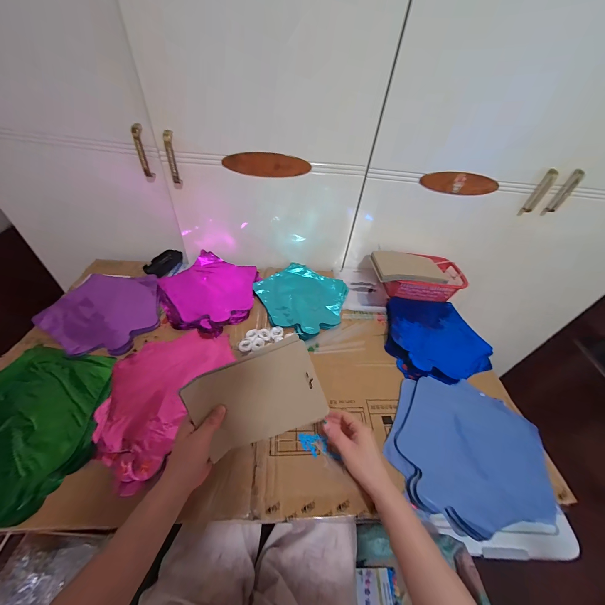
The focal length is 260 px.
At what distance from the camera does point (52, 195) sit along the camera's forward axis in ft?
2.661

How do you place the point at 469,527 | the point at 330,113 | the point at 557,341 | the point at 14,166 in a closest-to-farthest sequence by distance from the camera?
the point at 469,527 → the point at 330,113 → the point at 14,166 → the point at 557,341

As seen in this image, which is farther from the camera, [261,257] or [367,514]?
[261,257]

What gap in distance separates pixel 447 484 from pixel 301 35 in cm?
87.0

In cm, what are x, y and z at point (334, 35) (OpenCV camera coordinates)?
(6.5, -54.8, 53.4)

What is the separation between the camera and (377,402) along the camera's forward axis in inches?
19.58

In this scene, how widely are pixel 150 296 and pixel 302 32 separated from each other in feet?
2.129

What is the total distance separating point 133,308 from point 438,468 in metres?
0.675

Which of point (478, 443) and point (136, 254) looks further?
point (136, 254)

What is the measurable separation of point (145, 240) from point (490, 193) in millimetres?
1255

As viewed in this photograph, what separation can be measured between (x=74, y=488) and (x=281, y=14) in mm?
881

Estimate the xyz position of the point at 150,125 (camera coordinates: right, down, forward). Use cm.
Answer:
(-30.3, -35.3, 51.7)

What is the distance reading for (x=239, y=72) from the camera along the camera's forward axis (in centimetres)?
52.8

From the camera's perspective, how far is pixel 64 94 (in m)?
0.790

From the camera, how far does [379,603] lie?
595 mm

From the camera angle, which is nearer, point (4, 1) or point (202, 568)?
point (202, 568)

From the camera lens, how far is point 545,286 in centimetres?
105.7

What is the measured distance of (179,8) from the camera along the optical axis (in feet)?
1.458

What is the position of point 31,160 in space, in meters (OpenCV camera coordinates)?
(-0.770, -0.405, 0.739)

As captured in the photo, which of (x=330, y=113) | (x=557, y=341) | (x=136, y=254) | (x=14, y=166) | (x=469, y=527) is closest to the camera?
(x=469, y=527)

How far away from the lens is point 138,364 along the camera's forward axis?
49.3 cm

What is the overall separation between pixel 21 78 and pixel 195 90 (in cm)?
59.8

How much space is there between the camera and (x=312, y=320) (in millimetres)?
605
